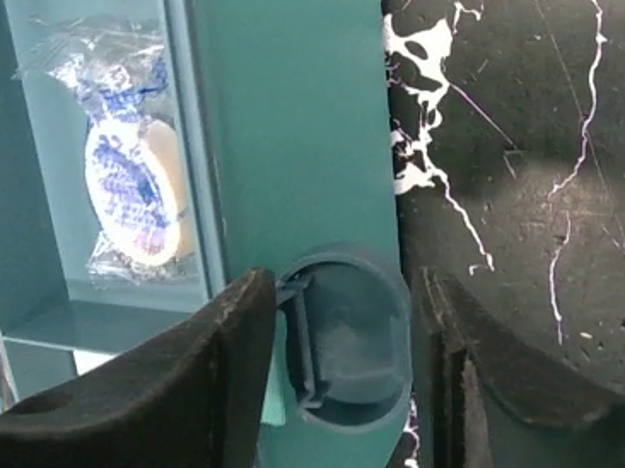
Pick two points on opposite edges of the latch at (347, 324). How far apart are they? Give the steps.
Real size ≈ 4.9 cm
Opposite edges: (336, 249), (362, 427)
Apparent size = sqrt((362 - 336)^2 + (427 - 249)^2) = 180 px
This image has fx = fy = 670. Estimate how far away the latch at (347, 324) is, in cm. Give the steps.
Distance from the camera = focal length * real size / apparent size = 670 * 4.9 / 180 = 18.2 cm
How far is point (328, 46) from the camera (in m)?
0.203
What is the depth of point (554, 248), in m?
0.250
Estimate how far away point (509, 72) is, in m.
0.237
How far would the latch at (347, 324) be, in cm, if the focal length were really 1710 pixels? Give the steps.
Distance from the camera = focal length * real size / apparent size = 1710 * 4.9 / 180 = 46.5 cm
